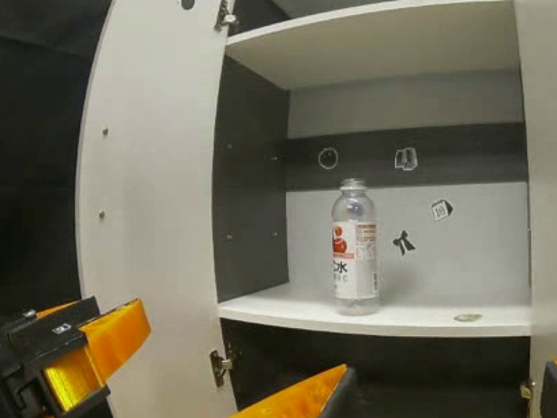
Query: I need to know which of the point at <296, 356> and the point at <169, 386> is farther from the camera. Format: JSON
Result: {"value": "point at <296, 356>"}
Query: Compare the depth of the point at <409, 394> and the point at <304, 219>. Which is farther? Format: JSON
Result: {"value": "point at <304, 219>"}
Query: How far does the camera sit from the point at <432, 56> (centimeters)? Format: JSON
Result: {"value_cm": 63.0}
